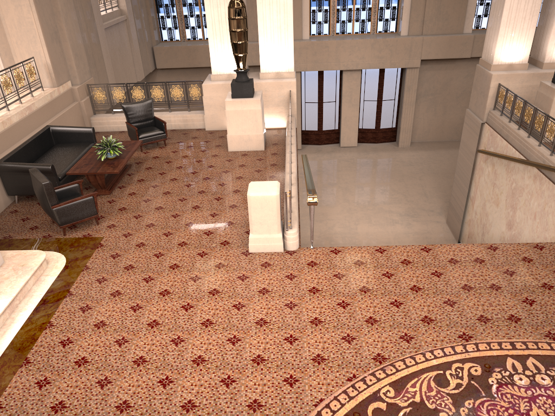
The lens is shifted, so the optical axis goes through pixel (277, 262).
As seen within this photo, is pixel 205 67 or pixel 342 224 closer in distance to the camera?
pixel 342 224

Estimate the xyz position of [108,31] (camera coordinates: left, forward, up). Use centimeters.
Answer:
(441, 1248, 606)

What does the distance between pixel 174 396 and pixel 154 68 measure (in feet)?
47.6

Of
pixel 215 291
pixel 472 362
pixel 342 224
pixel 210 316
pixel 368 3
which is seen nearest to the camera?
pixel 472 362

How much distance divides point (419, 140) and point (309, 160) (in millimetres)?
4444

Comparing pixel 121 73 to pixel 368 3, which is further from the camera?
pixel 368 3

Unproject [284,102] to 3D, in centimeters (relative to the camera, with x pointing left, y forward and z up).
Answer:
(-14, 1001, 336)

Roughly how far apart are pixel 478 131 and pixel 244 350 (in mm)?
8155

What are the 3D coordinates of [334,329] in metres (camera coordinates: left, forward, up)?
(-0.58, 4.83, -0.67)

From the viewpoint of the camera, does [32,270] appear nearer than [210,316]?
No

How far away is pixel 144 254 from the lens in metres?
6.17

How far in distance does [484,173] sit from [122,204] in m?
7.43

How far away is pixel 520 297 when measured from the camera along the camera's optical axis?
5141mm

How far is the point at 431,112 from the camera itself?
17243 millimetres

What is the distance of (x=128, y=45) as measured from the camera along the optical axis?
1393 centimetres

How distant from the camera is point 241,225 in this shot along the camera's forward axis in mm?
6727

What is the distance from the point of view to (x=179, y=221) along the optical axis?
689cm

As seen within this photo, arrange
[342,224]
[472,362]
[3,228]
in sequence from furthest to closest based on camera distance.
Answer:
[342,224], [3,228], [472,362]

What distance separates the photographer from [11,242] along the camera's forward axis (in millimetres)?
6566

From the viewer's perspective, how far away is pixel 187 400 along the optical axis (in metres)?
4.14

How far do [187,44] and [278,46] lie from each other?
24.3 ft

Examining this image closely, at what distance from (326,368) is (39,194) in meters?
4.49

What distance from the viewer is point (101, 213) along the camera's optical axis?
721 cm
